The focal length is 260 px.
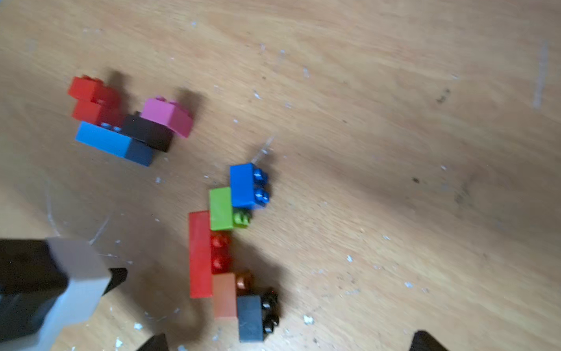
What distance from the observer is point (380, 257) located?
207mm

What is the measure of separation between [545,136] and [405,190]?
10.6 centimetres

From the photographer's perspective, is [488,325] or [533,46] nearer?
[488,325]

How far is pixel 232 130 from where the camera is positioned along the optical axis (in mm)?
263

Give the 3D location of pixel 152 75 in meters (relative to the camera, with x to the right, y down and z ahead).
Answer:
(-0.141, -0.102, 0.301)

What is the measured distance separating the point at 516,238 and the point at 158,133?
12.15 inches

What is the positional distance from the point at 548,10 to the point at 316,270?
0.27m

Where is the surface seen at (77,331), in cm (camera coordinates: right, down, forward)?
(-20.3, 14.6, 25.4)

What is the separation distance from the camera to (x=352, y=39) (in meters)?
0.26

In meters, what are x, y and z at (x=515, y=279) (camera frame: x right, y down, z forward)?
(0.169, 0.071, 0.185)

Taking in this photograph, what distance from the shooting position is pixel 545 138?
20.1cm

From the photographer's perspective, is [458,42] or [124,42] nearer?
[458,42]

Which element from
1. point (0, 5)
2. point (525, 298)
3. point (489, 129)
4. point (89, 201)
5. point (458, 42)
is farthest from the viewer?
point (0, 5)

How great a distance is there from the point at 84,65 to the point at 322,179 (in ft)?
1.03

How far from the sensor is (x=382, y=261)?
206mm

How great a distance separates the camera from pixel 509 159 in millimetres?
203

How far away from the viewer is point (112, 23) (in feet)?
1.09

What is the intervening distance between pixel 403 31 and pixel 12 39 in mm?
489

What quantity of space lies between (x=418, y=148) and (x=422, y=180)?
0.082 ft

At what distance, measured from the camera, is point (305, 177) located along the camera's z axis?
23.6cm

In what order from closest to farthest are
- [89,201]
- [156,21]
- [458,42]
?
[458,42]
[89,201]
[156,21]

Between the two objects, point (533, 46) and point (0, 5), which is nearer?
point (533, 46)

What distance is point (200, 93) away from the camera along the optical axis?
0.28m
